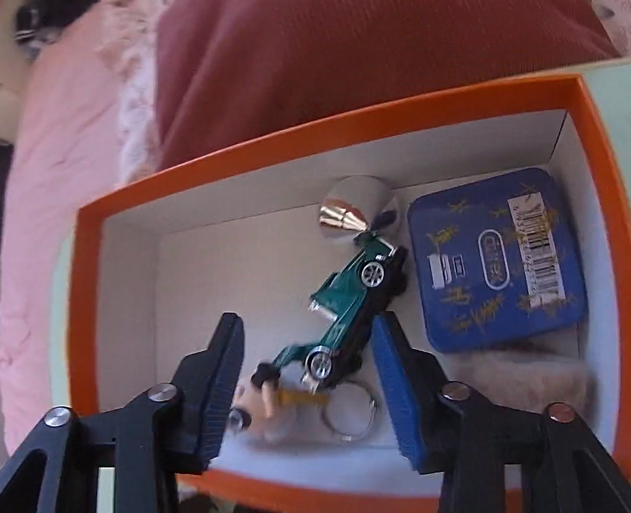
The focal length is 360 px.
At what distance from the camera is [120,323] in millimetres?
193

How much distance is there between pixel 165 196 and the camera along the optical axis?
6.91 inches

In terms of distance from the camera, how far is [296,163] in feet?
0.488

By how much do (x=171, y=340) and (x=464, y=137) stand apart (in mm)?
195

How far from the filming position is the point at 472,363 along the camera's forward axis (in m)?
0.132

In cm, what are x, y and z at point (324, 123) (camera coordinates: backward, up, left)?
(-12.5, 4.8, -0.4)

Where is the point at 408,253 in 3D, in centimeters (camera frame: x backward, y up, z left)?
(-16.0, 0.1, -4.2)

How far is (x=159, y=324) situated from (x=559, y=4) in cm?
31.0

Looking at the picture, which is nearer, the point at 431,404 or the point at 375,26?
the point at 431,404

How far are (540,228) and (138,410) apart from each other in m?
0.150

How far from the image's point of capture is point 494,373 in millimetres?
120

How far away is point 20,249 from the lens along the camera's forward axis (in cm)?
66.1

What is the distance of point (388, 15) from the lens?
0.152m

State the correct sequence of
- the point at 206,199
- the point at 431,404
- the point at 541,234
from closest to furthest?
1. the point at 431,404
2. the point at 541,234
3. the point at 206,199

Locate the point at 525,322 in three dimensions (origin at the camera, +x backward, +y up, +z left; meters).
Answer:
(-0.124, -0.027, -0.082)

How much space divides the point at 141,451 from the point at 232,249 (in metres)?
0.147

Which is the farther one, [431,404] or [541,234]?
[541,234]

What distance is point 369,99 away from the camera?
0.539ft

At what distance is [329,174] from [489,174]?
75 millimetres

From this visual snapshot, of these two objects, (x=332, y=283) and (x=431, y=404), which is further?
(x=332, y=283)

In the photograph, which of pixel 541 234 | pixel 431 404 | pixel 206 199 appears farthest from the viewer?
pixel 206 199

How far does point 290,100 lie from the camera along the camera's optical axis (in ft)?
0.563

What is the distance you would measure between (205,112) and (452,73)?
136mm
